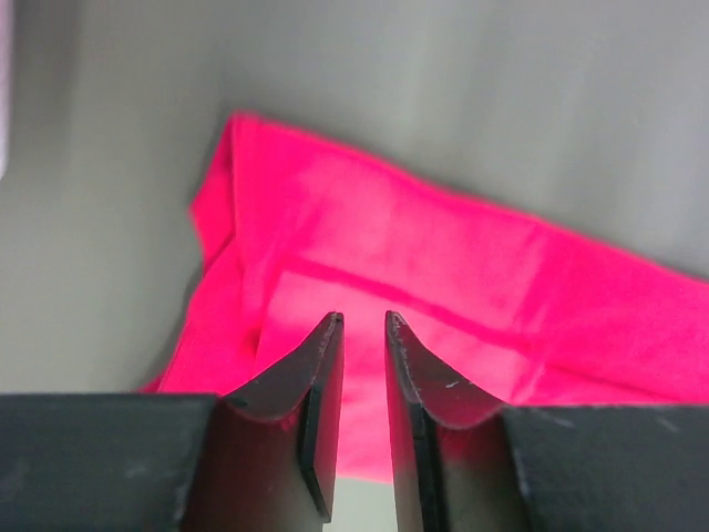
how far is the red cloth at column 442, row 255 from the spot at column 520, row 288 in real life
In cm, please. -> Roughly 6.4 cm.
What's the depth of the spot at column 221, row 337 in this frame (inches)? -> Close to 10.0 in.
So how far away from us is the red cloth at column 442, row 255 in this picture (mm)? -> The red cloth at column 442, row 255 sits about 259 mm away.
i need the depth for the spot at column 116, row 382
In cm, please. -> 26.1 cm, roughly.
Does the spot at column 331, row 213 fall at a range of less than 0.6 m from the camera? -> Yes.
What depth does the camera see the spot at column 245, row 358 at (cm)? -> The camera is 25.7 cm from the spot at column 245, row 358.
